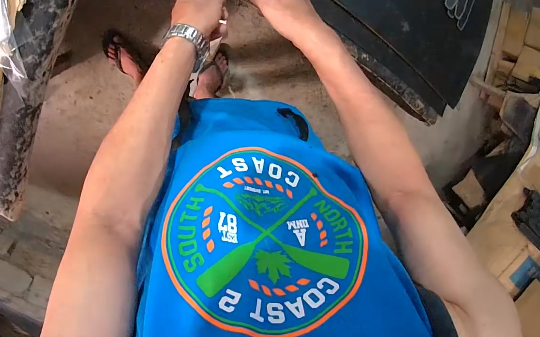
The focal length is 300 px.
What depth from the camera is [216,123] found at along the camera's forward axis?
0.457m

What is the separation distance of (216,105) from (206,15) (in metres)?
0.204

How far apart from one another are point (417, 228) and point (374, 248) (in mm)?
81

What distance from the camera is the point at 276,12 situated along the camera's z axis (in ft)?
1.116

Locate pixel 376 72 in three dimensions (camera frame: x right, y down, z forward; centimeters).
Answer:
(21.2, -17.7, 52.8)

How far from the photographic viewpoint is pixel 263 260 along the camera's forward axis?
24.0cm

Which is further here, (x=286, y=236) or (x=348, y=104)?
(x=348, y=104)

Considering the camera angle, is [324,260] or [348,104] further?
[348,104]

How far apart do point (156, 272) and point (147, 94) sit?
19.1cm

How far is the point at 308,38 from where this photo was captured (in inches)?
13.31

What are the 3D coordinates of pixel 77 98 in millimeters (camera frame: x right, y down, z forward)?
(-812, -291, 1051)

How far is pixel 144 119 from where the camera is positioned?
11.62 inches

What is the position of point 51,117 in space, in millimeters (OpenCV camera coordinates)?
(-957, -213, 1041)

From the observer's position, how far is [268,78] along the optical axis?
1.230 metres

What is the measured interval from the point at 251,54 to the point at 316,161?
3.063 feet

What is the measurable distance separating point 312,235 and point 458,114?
2.006 meters

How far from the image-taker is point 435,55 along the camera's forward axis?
52.9cm

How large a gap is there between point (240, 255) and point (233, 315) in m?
0.054

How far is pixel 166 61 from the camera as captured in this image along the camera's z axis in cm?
30.4

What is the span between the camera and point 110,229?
0.842 feet
